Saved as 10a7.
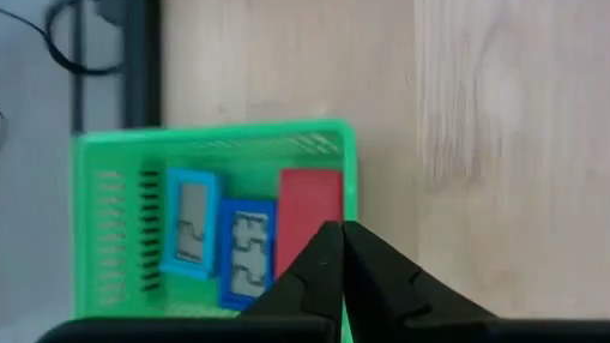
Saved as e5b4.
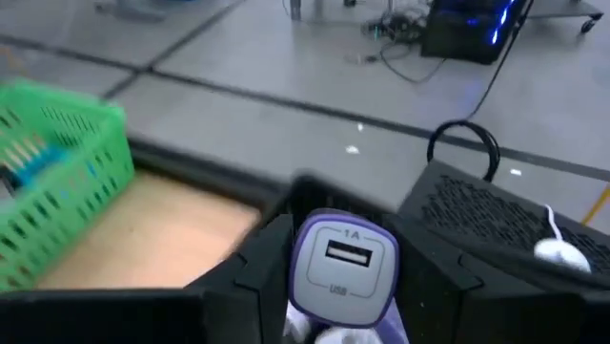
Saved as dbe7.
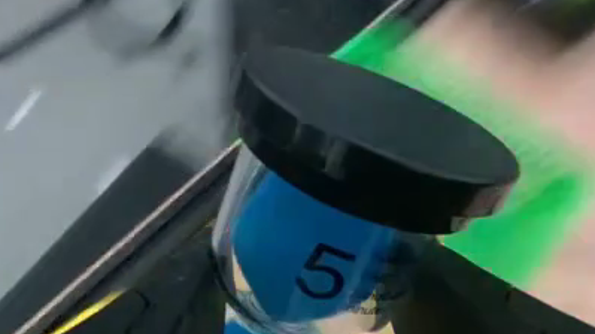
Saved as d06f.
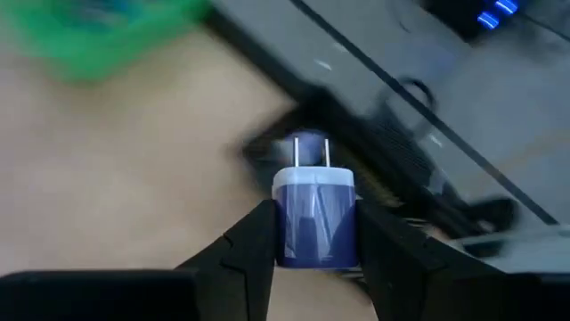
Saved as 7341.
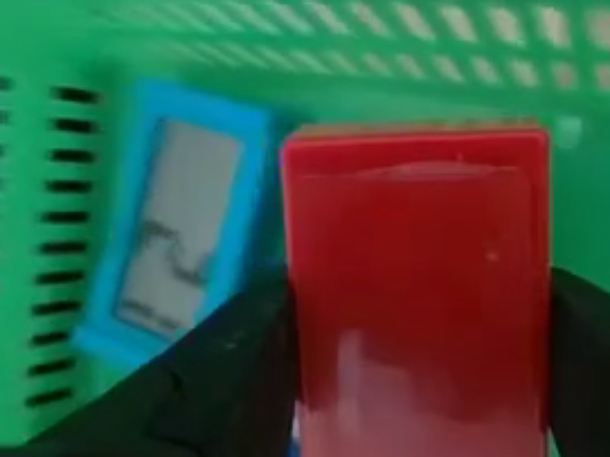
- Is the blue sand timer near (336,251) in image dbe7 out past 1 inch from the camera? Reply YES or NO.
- YES.
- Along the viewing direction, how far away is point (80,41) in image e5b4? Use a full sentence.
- Point (80,41) in image e5b4 sits 86 inches from the camera.
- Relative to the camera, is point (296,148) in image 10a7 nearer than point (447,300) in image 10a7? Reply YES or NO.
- NO.
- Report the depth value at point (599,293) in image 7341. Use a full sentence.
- The scene depth at point (599,293) in image 7341 is 4 inches.
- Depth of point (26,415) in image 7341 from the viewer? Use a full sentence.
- Seen from the camera, point (26,415) in image 7341 lies at a depth of 6 inches.
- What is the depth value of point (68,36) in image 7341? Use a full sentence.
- Relative to the camera, point (68,36) in image 7341 sits at a depth of 6 inches.
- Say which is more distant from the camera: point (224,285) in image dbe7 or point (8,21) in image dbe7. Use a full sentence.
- Ranking point (224,285) in image dbe7 and point (8,21) in image dbe7 by depth, the farther comes out as point (8,21) in image dbe7.
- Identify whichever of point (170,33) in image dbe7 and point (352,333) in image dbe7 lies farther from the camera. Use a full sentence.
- Seen from the camera, of point (170,33) in image dbe7 and point (352,333) in image dbe7 the further one is point (170,33) in image dbe7.
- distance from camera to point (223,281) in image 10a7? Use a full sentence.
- The distance between the lens and point (223,281) in image 10a7 is 8 inches.
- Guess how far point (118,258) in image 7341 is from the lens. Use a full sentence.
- Looking through the camera, point (118,258) in image 7341 is about 6 inches away.
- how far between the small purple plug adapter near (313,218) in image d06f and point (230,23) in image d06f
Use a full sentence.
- The distance from the small purple plug adapter near (313,218) in image d06f to point (230,23) in image d06f is 10 inches.
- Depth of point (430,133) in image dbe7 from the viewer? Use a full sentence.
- The scene depth at point (430,133) in image dbe7 is 3 inches.
